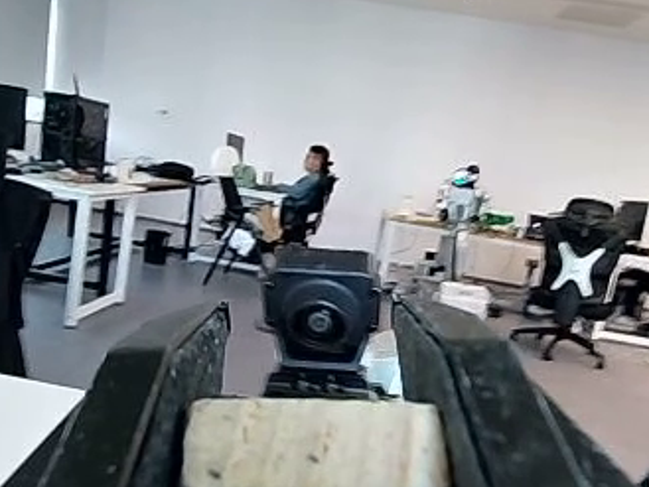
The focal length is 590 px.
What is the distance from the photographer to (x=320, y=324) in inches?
8.00

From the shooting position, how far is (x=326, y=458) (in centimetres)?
6.6

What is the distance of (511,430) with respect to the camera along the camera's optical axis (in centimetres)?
5.9

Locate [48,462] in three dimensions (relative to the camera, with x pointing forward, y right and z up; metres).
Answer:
(0.056, -0.027, -0.021)

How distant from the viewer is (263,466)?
0.065m

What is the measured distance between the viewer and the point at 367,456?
2.62 inches

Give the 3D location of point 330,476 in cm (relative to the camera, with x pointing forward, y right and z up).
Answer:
(6.5, 0.1, -2.6)

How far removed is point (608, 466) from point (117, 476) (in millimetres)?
47

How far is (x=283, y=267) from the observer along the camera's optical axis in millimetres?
205

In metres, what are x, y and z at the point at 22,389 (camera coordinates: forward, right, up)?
(0.727, -0.380, -0.184)

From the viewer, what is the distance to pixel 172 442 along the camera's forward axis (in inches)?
2.53

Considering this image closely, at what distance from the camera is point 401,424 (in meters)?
0.069

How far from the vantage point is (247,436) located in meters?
0.068
